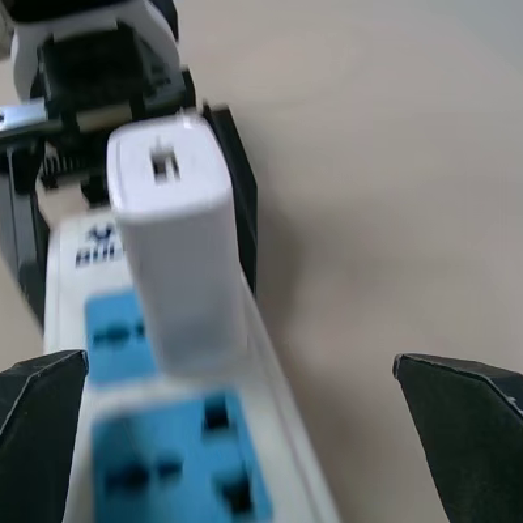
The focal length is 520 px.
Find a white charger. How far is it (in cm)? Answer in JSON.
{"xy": [169, 179], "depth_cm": 11.1}
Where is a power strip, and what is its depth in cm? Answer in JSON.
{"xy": [162, 445], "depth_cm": 11.2}
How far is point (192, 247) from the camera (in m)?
0.109
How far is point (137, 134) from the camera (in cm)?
12.4
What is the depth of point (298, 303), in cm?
18.4
